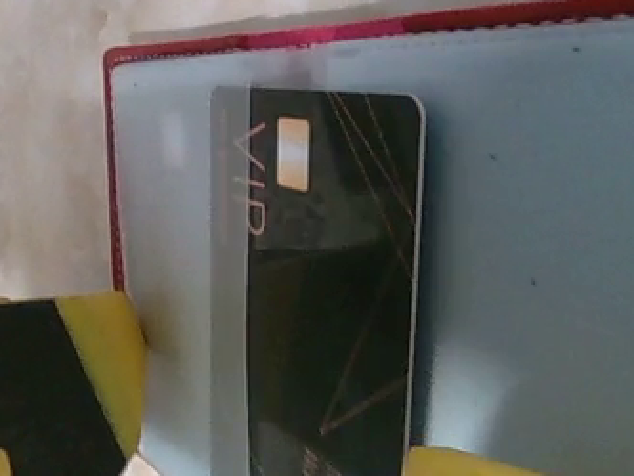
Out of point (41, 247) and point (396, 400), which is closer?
point (396, 400)

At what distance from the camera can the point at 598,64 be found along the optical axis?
8.7cm

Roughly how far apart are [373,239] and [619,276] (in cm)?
3.6

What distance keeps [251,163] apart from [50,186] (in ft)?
0.41

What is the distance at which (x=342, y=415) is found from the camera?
0.405ft

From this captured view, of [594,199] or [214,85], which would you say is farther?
[214,85]

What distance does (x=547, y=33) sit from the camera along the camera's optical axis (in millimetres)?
92

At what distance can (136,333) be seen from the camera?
171 mm

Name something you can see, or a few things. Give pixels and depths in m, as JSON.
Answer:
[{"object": "black card", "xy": [327, 366], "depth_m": 0.125}]

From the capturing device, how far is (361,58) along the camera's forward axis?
114 millimetres

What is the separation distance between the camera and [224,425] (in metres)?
0.16

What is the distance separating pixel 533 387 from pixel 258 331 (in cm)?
5.7

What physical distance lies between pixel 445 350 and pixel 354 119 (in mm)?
36

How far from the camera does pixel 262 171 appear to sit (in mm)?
134

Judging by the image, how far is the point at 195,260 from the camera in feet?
0.52

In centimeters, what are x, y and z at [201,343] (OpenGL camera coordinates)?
(-2.5, -2.2, -16.0)

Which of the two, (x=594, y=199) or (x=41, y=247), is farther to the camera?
(x=41, y=247)

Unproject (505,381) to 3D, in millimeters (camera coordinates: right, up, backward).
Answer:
(23, -18, -100)
